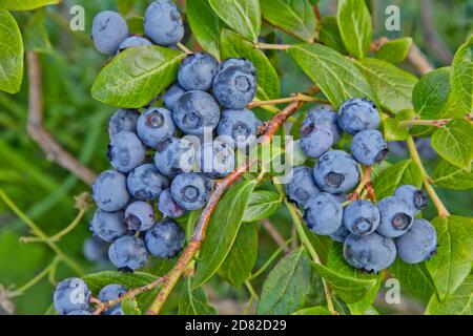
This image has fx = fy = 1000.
Q: How far away does the blueberry at (369, 252) sit from the point where this was shot, in centimetres? No need to be exact. Digits only.
A: 31
